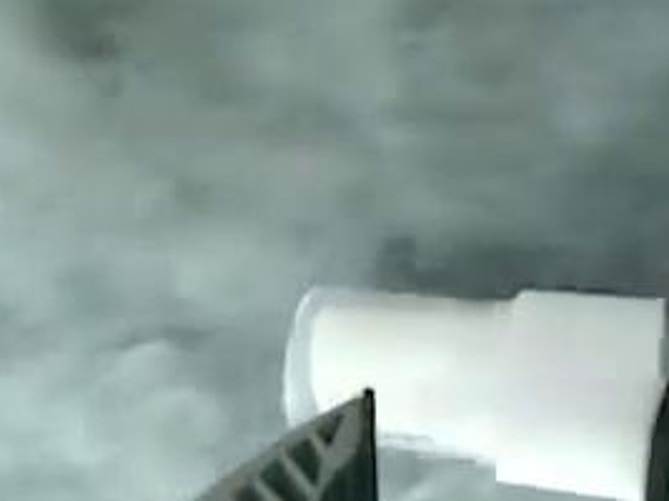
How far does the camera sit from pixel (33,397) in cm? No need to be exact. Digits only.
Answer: 16
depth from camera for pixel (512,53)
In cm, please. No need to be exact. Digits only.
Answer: 13
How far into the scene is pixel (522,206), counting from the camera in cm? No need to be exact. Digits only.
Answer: 14
